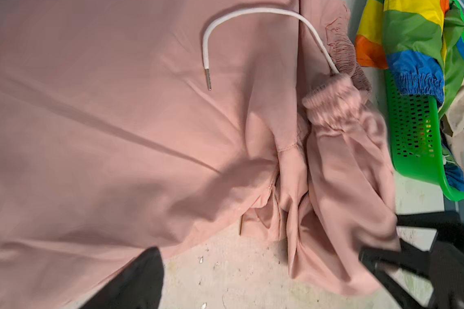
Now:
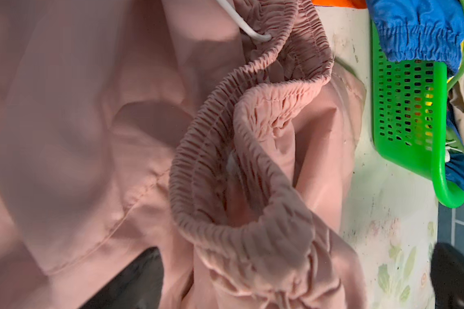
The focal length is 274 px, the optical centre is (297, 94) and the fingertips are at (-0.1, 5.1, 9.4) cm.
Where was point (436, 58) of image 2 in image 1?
[429, 93]
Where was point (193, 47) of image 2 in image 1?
[314, 77]
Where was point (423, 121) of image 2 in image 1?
[426, 138]
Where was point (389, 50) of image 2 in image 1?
[403, 88]
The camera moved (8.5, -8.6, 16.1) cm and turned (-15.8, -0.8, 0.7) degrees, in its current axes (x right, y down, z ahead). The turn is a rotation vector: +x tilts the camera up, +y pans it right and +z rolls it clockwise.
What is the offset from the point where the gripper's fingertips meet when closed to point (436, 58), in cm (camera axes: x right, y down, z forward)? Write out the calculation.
Same point in image 1: (429, 93)
Lens distortion: small
With the camera's turn undone = (429, 93) rotated by (15.8, 0.8, -0.7) degrees = (439, 13)
Shift in y = 13 - 58 = -45 px
Pixels from centre = 13 - 94 = -81 px
Depth = (focal length × move down - pixels from centre × move ahead) / shift = (274 × (-8.6) - (-81) × 16.1) / (-45) = (-2356.4 - (-1304.1)) / (-45) = -1052.3 / (-45) = 23.4 cm
Right of the camera ≈ 11.9 cm
Down from the camera ≈ -2.9 cm
From the fingertips = (right, down, depth) - fingertips = (11.9, -2.9, 23.4) - (-0.1, 5.1, 9.4) = (12.0, -8.0, 14.0) cm
Would the fingertips close on that exact spot? no
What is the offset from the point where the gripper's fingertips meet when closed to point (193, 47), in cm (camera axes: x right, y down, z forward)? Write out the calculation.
Same point in image 1: (314, 77)
Lens distortion: small
With the camera's turn undone = (314, 77) rotated by (15.8, 0.8, -0.7) degrees = (318, -3)
Shift in x = 318 - 193 = 125 px
Pixels from centre = 318 - 297 = 21 px
Depth = (focal length × move right - pixels from centre × move ahead) / shift = (274 × 8.5 - 21 × 16.1) / 125 = (2329 - 338.1) / 125 = 1990.9 / 125 = 15.9 cm
Right of the camera ≈ -6.0 cm
Down from the camera ≈ -2.5 cm
From the fingertips = (right, down, depth) - fingertips = (-6.0, -2.5, 15.9) - (-0.1, 5.1, 9.4) = (-5.9, -7.6, 6.5) cm
Would the fingertips close on that exact spot? no
